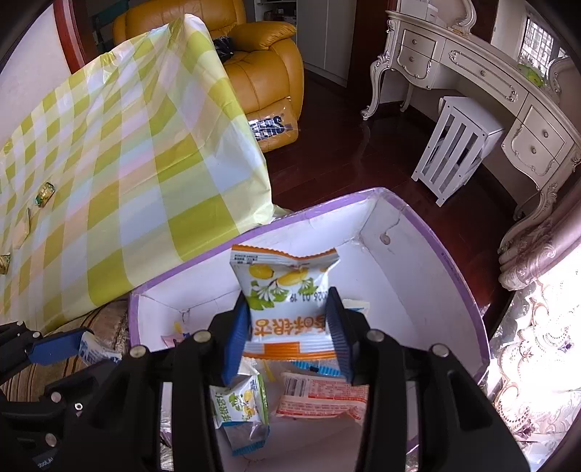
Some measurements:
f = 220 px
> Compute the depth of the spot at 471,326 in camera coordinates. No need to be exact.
16 centimeters
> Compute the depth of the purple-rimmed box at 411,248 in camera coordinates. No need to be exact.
23 centimeters
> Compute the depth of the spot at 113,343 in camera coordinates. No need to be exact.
14 centimeters
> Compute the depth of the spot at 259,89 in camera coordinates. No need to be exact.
77 centimeters
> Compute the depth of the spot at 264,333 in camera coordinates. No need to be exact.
11 centimeters
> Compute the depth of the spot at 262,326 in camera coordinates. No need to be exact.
11 centimeters
